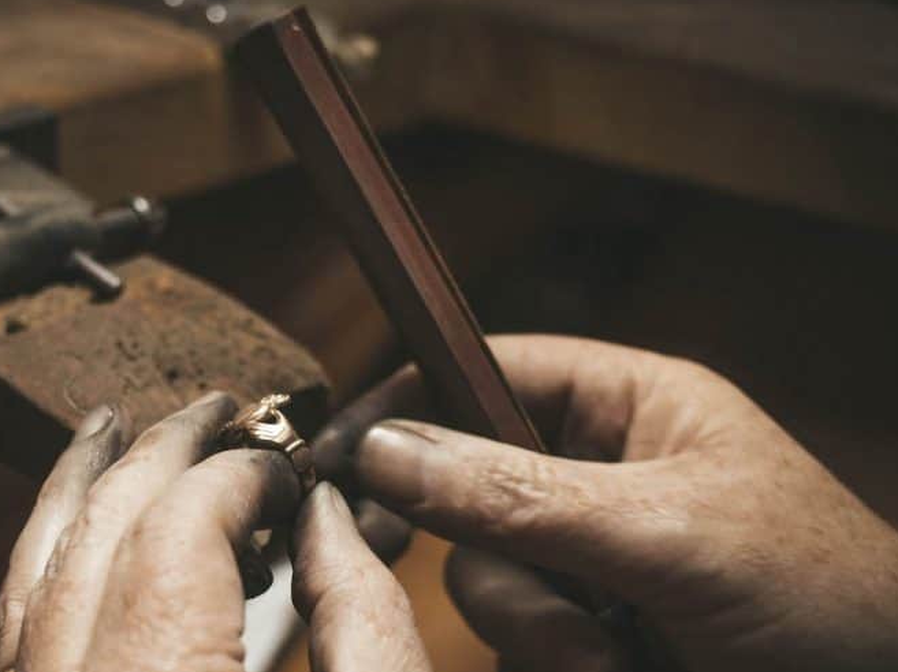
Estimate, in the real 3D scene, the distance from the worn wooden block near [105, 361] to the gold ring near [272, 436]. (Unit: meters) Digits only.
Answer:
0.058
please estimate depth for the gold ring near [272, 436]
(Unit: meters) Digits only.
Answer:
0.357
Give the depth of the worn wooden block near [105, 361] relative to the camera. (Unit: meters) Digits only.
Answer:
0.397
